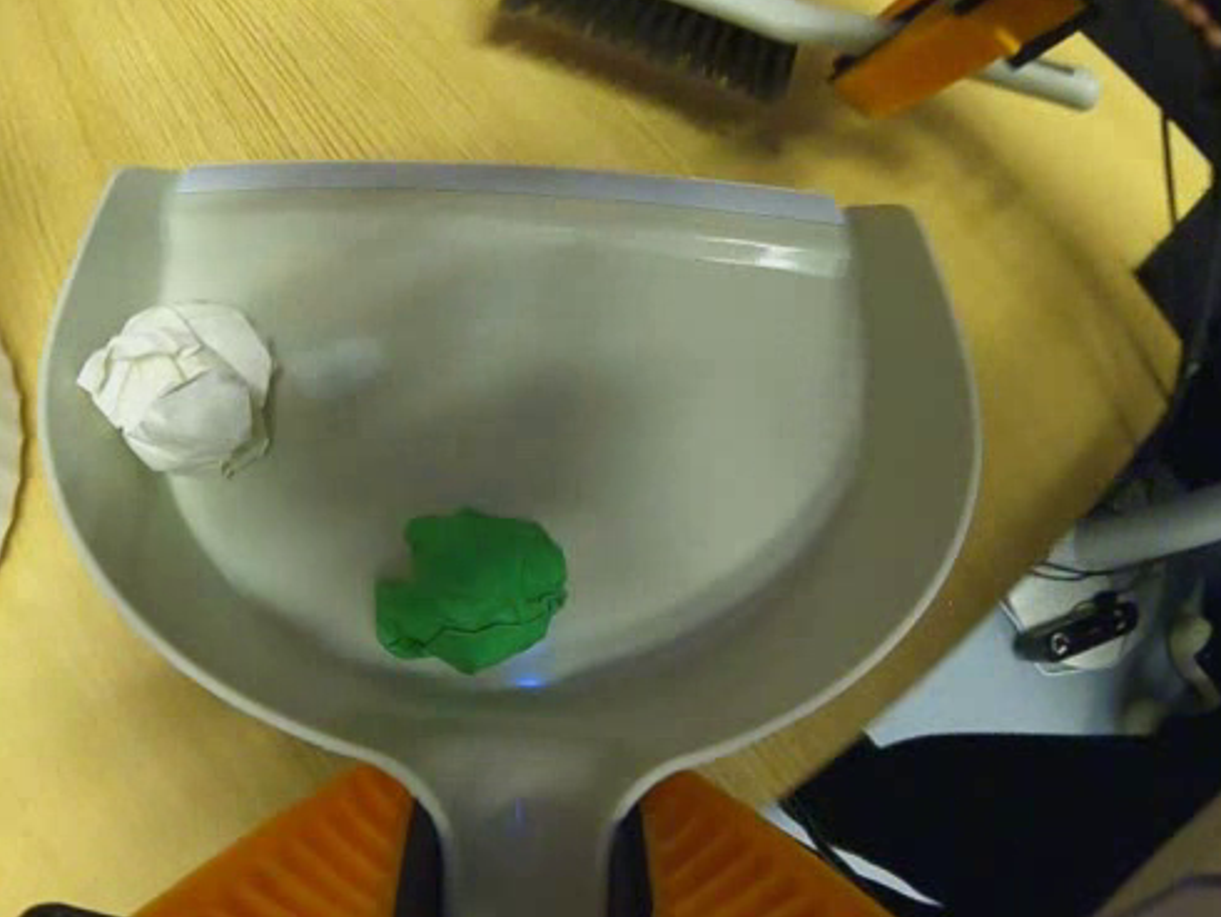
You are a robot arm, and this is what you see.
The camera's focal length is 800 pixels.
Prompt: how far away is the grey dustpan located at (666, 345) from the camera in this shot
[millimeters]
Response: 169 mm

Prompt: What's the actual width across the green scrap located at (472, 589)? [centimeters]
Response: 3.6 cm

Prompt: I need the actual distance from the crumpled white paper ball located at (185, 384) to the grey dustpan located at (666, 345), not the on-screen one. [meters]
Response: 0.100 m

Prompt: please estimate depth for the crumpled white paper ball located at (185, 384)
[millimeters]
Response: 145 mm

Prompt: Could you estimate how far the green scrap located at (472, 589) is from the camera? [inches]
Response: 5.9 in

